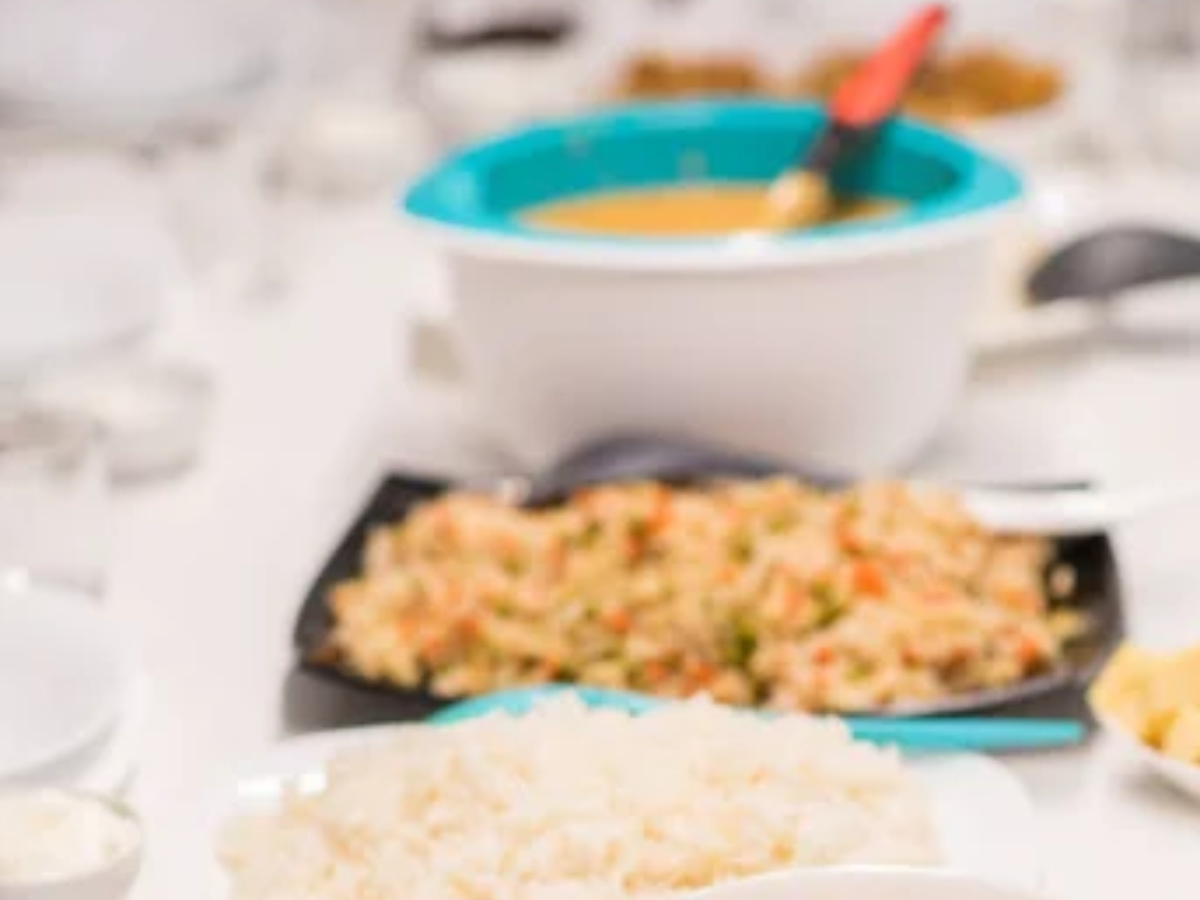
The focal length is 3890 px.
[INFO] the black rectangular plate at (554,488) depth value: 1.86m
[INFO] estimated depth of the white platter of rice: 1.47m
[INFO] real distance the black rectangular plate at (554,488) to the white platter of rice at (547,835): 0.43m
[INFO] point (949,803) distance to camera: 1.56m
